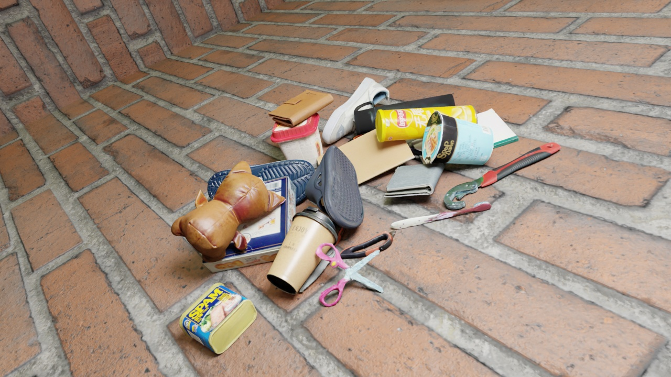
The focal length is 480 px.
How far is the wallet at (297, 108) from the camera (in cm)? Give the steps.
Edges: (276, 122), (324, 92)
Real size across the view ≈ 13.8 cm
Size in the image = sqrt((324 - 276)^2 + (122 - 92)^2) = 57 px
Depth = focal length * real size / size in the image = 480 * 13.8 / 57 = 116.2 cm
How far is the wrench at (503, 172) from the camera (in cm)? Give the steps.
Edges: (445, 207), (554, 142)
Real size across the view ≈ 24.9 cm
Size in the image = sqrt((554 - 445)^2 + (207 - 142)^2) = 127 px
Depth = focal length * real size / size in the image = 480 * 24.9 / 127 = 94.1 cm
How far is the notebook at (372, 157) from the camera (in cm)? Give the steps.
Edges: (353, 167), (405, 141)
Real size across the view ≈ 13.3 cm
Size in the image = sqrt((405 - 353)^2 + (167 - 141)^2) = 58 px
Depth = focal length * real size / size in the image = 480 * 13.3 / 58 = 110.1 cm
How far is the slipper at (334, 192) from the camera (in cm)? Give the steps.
Edges: (312, 174), (362, 221)
Real size across the view ≈ 14.0 cm
Size in the image = sqrt((362 - 312)^2 + (221 - 174)^2) = 69 px
Depth = focal length * real size / size in the image = 480 * 14.0 / 69 = 97.4 cm
